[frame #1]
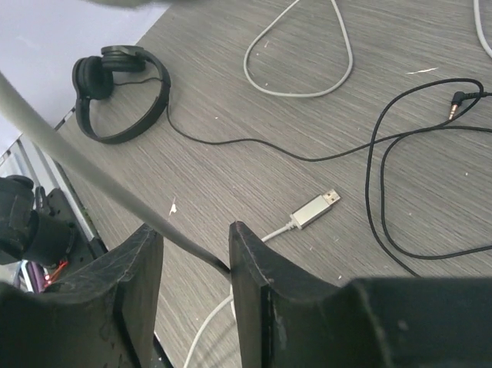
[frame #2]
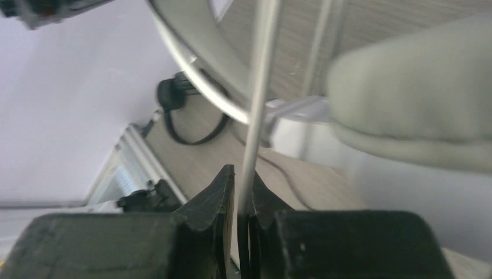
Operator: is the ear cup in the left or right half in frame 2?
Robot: left
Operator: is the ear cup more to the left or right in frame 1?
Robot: left
